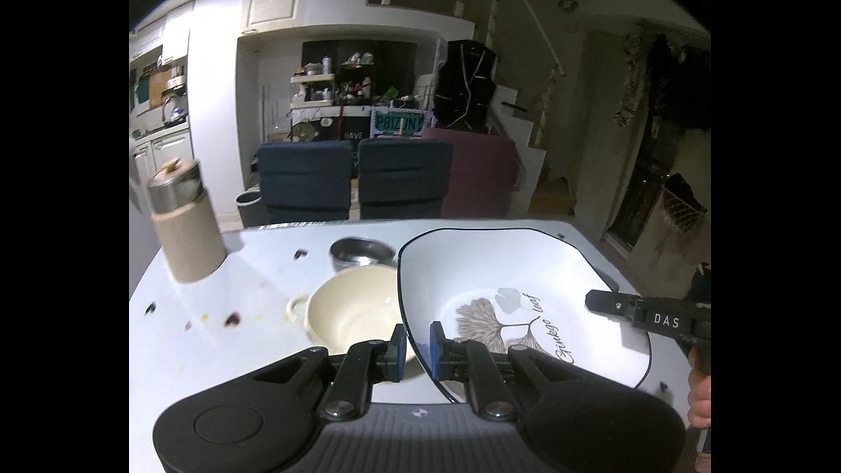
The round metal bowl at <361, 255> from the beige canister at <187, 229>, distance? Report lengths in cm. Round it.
The distance from the round metal bowl at <361, 255> to the beige canister at <187, 229> is 34 centimetres.
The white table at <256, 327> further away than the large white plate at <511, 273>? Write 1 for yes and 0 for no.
1
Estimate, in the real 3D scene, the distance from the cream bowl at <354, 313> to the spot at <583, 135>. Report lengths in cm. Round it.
The cream bowl at <354, 313> and the spot at <583, 135> are 318 centimetres apart.
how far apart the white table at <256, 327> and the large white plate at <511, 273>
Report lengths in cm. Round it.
The white table at <256, 327> and the large white plate at <511, 273> are 37 centimetres apart.
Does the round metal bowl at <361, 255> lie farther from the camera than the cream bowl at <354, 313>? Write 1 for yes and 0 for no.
1
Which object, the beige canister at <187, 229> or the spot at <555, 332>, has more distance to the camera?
Comparing how far the beige canister at <187, 229> and the spot at <555, 332> are from the camera, the farther is the beige canister at <187, 229>.
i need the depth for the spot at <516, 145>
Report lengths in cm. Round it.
The z-distance from the camera to the spot at <516, 145> is 207 centimetres.
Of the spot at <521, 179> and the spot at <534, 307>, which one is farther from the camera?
Out of the spot at <534, 307> and the spot at <521, 179>, the one further from the camera is the spot at <521, 179>.
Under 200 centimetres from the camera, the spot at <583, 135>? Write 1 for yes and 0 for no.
0
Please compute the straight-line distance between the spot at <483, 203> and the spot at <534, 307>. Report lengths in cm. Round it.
The actual distance between the spot at <483, 203> and the spot at <534, 307> is close to 204 centimetres.
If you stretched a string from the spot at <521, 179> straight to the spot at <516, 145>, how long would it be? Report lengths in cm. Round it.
The distance of the spot at <521, 179> from the spot at <516, 145> is about 36 centimetres.
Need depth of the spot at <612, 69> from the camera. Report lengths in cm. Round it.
Along the camera's viewing axis, the spot at <612, 69> is 168 centimetres out.
